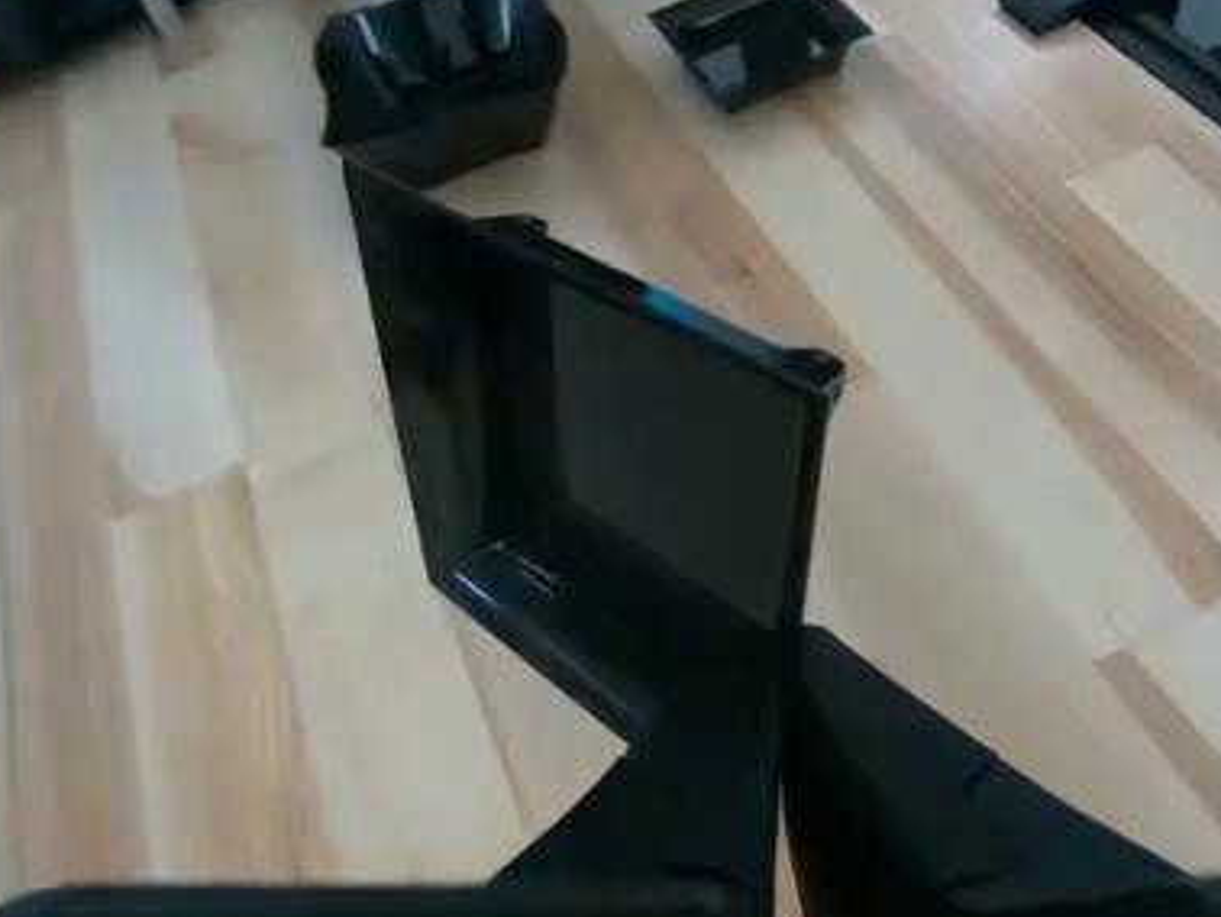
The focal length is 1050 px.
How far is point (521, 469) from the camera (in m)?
0.12
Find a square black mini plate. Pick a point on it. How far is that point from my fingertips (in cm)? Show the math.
Where the fingertips would meet: at (782, 681), depth: about 11.0 cm
Square black mini plate: at (760, 33), depth: about 38.4 cm
Ahead = object depth - fingertip depth = 38.4 - 11.0 = 27.4 cm
Right of the fingertips: about 1.8 cm
Down from the fingertips: about -19.0 cm
Total distance = sqrt(ahead^2 + right^2 + down^2) = sqrt(27.4^2 + 1.8^2 + (-19.0)^2) = 33.4 cm
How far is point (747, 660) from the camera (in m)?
0.10
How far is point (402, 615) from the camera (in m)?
0.28
